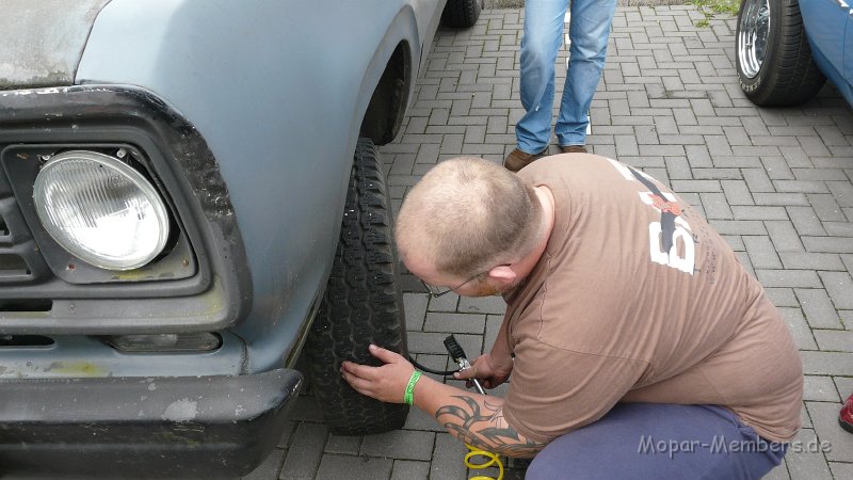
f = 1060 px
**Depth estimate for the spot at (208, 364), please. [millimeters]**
1664 millimeters.

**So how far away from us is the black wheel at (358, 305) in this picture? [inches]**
80.9 inches.

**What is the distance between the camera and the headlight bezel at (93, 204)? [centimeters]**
155.0 centimeters.

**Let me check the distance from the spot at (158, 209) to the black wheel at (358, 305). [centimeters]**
60.2 centimeters.

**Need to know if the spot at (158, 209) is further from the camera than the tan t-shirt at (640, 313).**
No.

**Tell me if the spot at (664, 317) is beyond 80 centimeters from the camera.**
Yes.

